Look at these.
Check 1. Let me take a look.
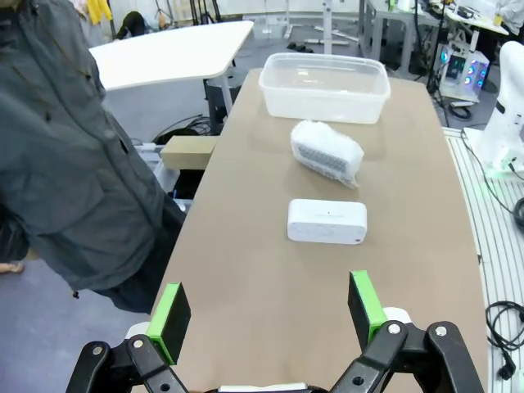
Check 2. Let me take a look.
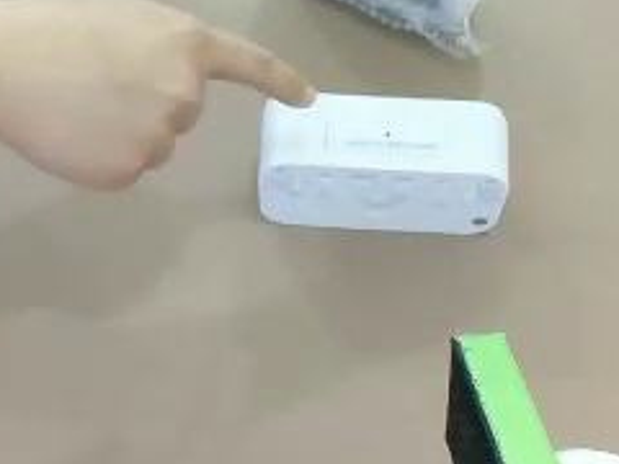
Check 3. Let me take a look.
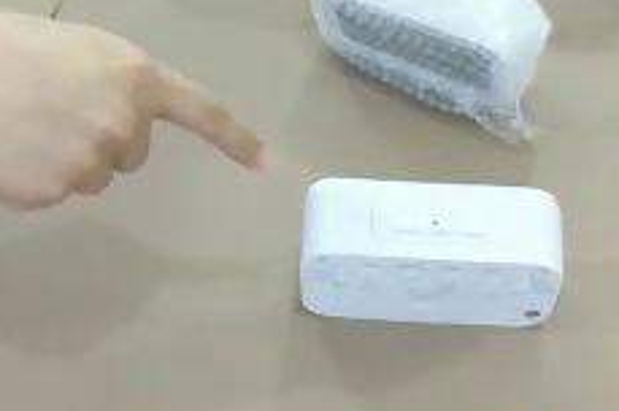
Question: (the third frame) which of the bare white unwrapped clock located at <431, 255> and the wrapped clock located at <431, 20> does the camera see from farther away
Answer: The wrapped clock

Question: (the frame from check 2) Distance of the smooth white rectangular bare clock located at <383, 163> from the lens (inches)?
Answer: 19 inches

